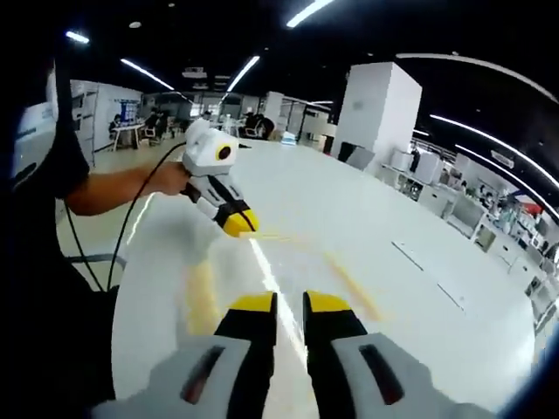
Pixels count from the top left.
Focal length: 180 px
> Depth reading at the spot at column 227, row 151, in cm? A rough figure will do. Reply in plain English.
Measured from the camera, the spot at column 227, row 151 is 26 cm away.
> Based on this photo, what's the distance between the spot at column 254, row 185 and the spot at column 293, row 151, in cm? A rough figure will do. Reply in plain English.
The Euclidean distance from the spot at column 254, row 185 to the spot at column 293, row 151 measures 99 cm.
> In terms of depth, which comes first from the camera: the spot at column 222, row 305 or the spot at column 234, row 198? Reply in plain English.
Weighing the spot at column 222, row 305 against the spot at column 234, row 198 for camera distance, the nearer is the spot at column 222, row 305.
> Where along the depth axis is the spot at column 308, row 266, counting from the camera, in cm? A rough figure will do. Reply in plain English.
The image puts the spot at column 308, row 266 at a depth of 31 cm.
